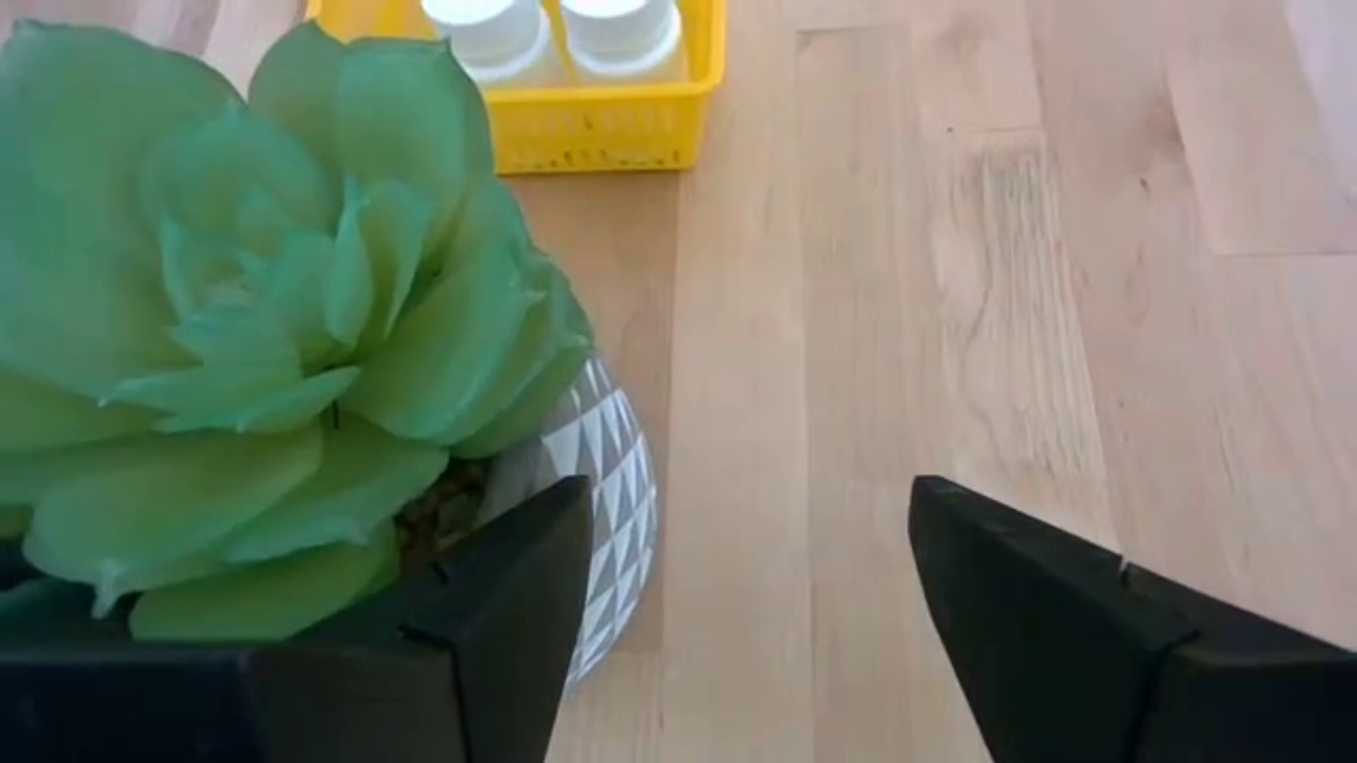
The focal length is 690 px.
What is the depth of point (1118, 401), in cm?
22.4
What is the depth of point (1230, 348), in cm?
22.6
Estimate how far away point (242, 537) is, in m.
0.079
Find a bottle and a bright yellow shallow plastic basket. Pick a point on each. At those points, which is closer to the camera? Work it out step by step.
Bottle: at (639, 39), depth ≈ 21.6 cm
Bright yellow shallow plastic basket: at (567, 128), depth ≈ 24.2 cm
Depths: 21.6 < 24.2
Closer: bottle
